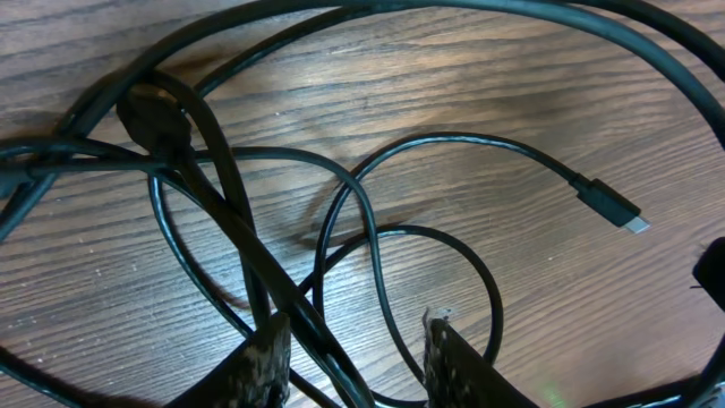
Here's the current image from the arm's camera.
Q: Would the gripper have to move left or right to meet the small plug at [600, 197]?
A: Relative to the gripper, the small plug at [600, 197] is on the right.
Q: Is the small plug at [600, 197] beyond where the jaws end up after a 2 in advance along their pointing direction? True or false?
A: true
